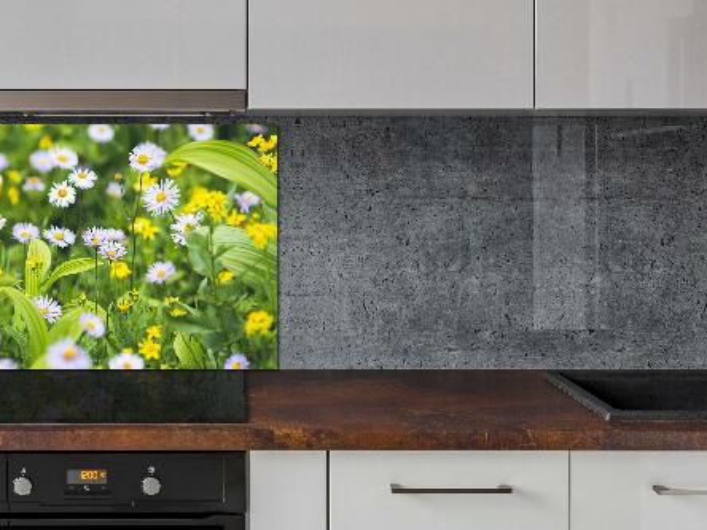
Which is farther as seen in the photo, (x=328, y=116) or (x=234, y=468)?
(x=328, y=116)

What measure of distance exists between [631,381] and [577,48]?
723mm

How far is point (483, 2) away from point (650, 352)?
0.89 m

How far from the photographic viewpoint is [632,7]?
221 cm

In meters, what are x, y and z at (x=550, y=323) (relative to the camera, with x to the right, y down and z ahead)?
(0.42, 0.13, 2.59)

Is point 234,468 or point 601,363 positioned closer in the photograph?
point 234,468

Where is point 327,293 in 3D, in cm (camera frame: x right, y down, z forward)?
(-6, 6, 255)

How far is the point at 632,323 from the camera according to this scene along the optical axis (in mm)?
2606

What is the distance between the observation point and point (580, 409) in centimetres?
207

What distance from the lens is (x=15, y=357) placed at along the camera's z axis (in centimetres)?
249

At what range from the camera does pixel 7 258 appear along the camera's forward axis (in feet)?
8.15

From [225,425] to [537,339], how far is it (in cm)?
95

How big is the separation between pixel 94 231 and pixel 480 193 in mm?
837

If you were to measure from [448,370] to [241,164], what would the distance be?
24.9 inches

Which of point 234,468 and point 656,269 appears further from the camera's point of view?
point 656,269

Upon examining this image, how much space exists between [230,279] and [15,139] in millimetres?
551

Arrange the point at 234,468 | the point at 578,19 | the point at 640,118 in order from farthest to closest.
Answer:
the point at 640,118 > the point at 578,19 > the point at 234,468

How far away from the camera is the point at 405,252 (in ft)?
8.41

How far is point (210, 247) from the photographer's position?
2.51 m

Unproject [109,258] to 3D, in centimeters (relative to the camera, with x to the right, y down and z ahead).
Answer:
(-53, -1, 250)

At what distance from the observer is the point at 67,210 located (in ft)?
8.17

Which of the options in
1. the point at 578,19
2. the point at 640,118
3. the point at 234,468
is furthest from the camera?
the point at 640,118

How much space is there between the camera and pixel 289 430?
188 centimetres
